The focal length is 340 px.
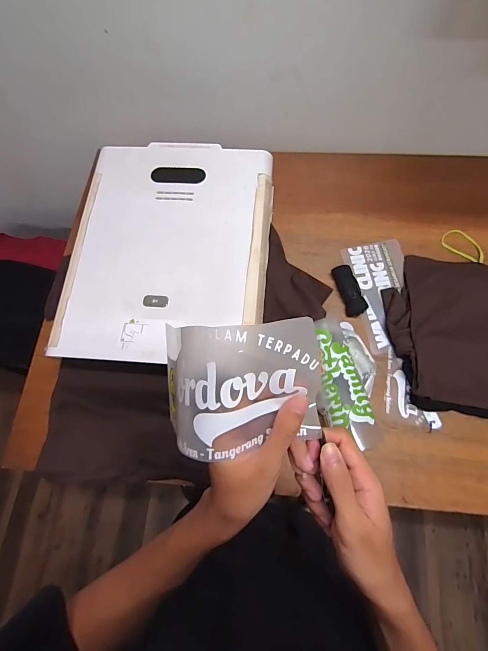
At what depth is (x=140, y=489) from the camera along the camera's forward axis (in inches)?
56.80

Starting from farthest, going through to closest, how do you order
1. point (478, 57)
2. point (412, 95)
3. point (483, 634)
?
1. point (483, 634)
2. point (412, 95)
3. point (478, 57)

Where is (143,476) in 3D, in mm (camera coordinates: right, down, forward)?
(-207, 310, 702)

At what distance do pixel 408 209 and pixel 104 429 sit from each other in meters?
0.940

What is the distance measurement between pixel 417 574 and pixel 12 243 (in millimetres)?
1961

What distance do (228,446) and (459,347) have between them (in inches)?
26.98

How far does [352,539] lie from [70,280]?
0.657m

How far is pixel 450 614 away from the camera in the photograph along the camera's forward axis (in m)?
1.264

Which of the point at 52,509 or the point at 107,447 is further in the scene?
the point at 52,509

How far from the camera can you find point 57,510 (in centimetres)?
142.3

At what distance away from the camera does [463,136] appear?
3.076ft

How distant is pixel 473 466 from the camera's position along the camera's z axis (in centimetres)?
70.0

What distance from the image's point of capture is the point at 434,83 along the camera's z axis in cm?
88.3

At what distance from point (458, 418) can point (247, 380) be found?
66.3 centimetres

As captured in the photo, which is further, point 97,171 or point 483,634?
point 483,634

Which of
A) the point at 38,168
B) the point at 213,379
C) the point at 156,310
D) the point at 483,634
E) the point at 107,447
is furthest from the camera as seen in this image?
the point at 38,168

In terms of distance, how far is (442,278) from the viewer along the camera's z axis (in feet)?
2.682

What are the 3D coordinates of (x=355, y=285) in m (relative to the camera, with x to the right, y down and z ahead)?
(0.270, -0.097, 0.812)

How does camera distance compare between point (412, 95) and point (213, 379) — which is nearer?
point (213, 379)

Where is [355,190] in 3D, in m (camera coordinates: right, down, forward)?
(0.318, -0.385, 0.950)

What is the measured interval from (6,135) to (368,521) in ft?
6.188

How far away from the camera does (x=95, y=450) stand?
2.429ft

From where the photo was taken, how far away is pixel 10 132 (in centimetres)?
144.2
